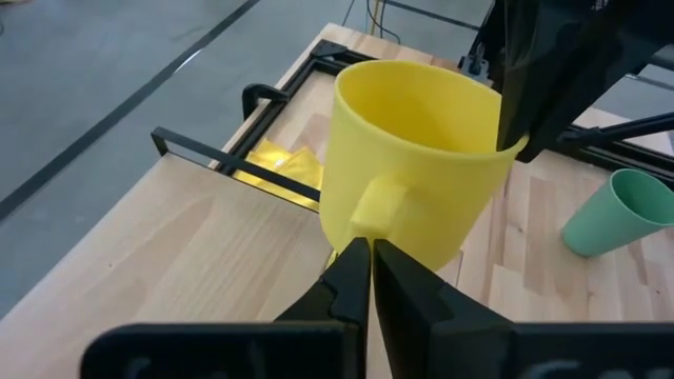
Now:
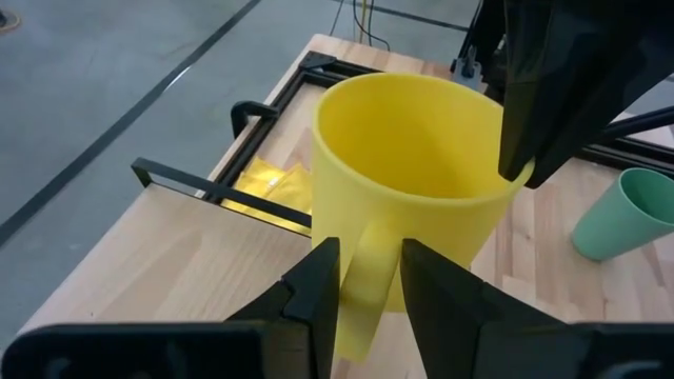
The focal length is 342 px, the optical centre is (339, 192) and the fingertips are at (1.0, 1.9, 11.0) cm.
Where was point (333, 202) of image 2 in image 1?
[348, 158]
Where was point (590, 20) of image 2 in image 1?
[572, 13]
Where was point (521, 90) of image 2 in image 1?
[516, 74]
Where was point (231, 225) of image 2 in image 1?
[241, 195]
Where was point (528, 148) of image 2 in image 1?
[521, 123]
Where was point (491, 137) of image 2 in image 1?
[491, 121]
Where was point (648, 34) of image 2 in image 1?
[624, 26]
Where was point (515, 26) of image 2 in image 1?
[512, 21]
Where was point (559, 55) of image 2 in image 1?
[547, 41]
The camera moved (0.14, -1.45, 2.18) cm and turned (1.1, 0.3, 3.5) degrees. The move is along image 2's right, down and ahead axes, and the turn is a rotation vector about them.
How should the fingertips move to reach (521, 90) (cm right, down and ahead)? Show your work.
Match in image 1: (516, 74)
Lens distortion: small
Without the rotation = (516, 74) rotated by (-1.1, -0.3, -3.5) degrees = (505, 71)
Shift in y = 71 - 90 = -19 px
Pixels from centre = 71 - 192 = -121 px
Depth = (focal length × move down - pixels from centre × move ahead) / shift = (342 × (-1.45) - (-121) × 2.18) / (-19) = (-495.9 - (-263.78)) / (-19) = -232.12 / (-19) = 12.2 cm
Right of the camera = (x - centre x) × depth / focal length = (521 - 339) × 12.2 / 342 = 6.5 cm
Down from the camera = (y - centre y) × depth / focal length = (90 - 192) × 12.2 / 342 = -3.6 cm
Offset = (right, down, depth) - fingertips = (6.5, -3.6, 12.2) - (1.0, 1.9, 11.0) = (5.5, -5.5, 1.2) cm
Between the fingers? no
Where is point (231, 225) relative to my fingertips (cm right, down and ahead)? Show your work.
Match in image 1: (241, 195)
Lens distortion: small
Without the rotation = (241, 195) rotated by (-1.1, -0.3, -3.5) degrees = (240, 208)
Shift in y = 208 - 225 = -17 px
Pixels from centre = 208 - 192 = 16 px
Depth = (focal length × move down - pixels from centre × move ahead) / shift = (342 × (-1.45) - 16 × 2.18) / (-17) = (-495.9 - 34.88) / (-17) = -530.78 / (-17) = 31.2 cm
Right of the camera = (x - centre x) × depth / focal length = (231 - 339) × 31.2 / 342 = -9.9 cm
Down from the camera = (y - centre y) × depth / focal length = (225 - 192) × 31.2 / 342 = 3.0 cm
Offset = (right, down, depth) - fingertips = (-9.9, 3.0, 31.2) - (1.0, 1.9, 11.0) = (-10.9, 1.1, 20.2) cm
Between the fingers? no
